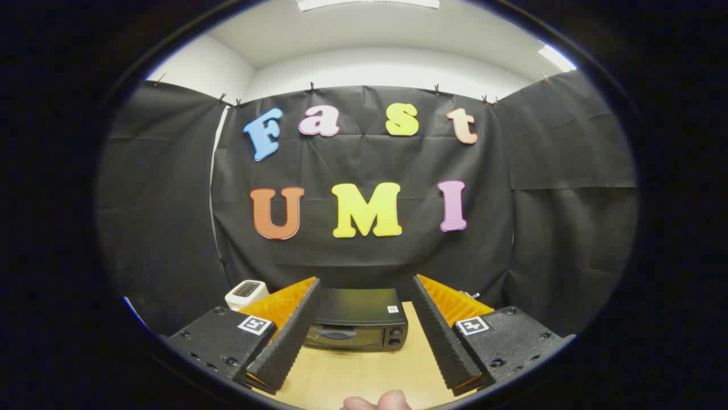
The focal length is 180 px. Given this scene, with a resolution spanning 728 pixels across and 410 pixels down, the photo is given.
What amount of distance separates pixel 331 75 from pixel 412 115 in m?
0.70

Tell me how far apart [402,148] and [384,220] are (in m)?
0.45

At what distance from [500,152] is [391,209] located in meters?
0.86

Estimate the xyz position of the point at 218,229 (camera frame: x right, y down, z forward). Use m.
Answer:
(-0.905, 0.146, 0.812)

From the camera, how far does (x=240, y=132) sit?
0.88 metres

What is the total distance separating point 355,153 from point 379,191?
0.26 metres

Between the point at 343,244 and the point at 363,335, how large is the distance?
564 mm

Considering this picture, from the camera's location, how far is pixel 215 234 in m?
0.79

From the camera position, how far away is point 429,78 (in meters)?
0.96

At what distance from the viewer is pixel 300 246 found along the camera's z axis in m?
0.86

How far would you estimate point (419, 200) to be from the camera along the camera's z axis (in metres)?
0.92

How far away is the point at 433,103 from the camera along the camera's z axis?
0.95 meters

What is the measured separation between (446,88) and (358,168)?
98.1 cm

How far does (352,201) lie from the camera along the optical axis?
2.985 feet

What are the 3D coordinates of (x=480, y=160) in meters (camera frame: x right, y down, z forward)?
(0.654, -0.322, 0.902)

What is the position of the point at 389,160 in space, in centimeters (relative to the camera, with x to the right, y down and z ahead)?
(10.3, -28.2, 91.8)

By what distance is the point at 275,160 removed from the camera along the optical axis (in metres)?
0.89

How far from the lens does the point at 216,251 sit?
30.68 inches
